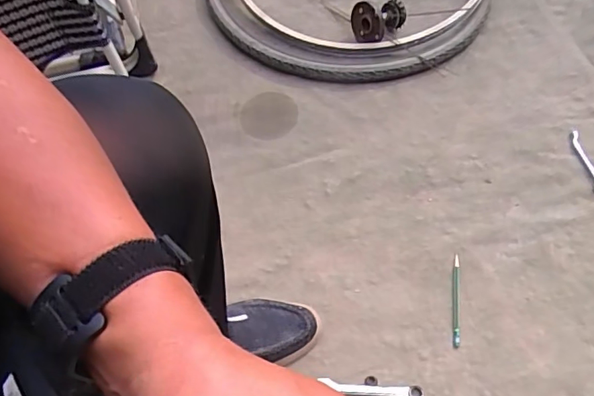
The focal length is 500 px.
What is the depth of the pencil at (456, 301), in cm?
77.7
